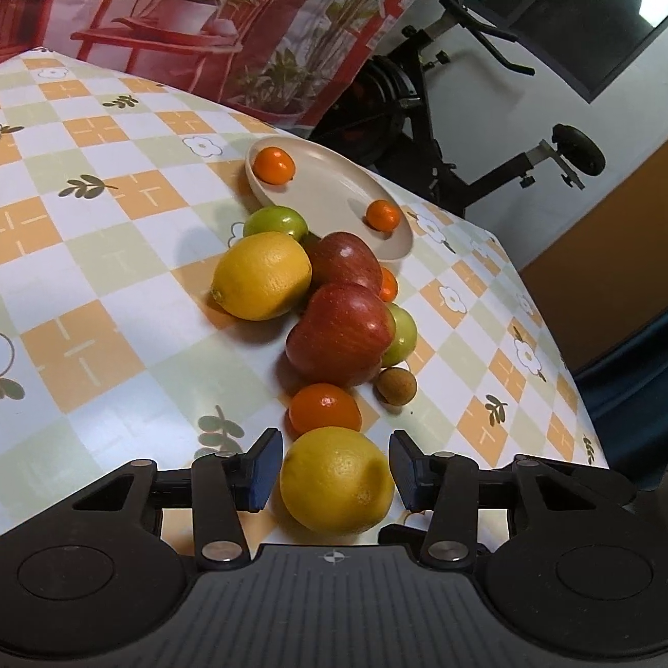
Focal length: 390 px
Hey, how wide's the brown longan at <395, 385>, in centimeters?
Looks like 3.0cm.
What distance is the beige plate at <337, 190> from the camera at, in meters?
Around 0.410m.
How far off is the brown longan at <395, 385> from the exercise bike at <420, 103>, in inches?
Looks like 49.4in.
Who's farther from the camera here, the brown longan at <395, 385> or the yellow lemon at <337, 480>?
It would be the brown longan.
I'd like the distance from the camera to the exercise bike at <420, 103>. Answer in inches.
The depth is 44.2in.
